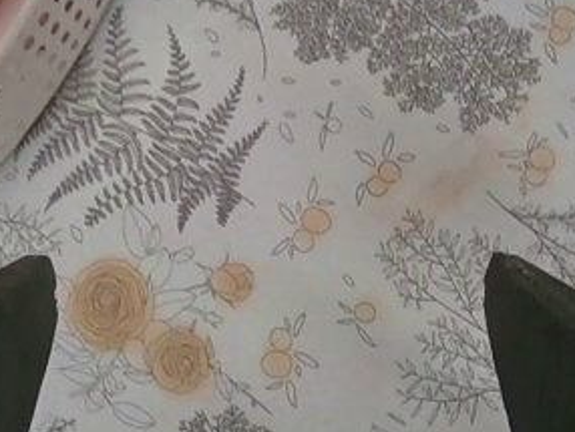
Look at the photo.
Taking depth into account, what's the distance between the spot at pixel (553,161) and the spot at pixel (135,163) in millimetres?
180 millimeters or so.
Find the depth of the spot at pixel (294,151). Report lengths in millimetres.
Around 340 millimeters.
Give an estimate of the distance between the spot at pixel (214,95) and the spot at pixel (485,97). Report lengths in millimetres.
It's about 118 millimeters.
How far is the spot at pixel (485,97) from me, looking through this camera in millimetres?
The depth is 325 millimeters.
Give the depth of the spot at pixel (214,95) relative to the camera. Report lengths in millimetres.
Depth: 353 millimeters.
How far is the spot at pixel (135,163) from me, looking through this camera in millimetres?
357 millimeters or so.
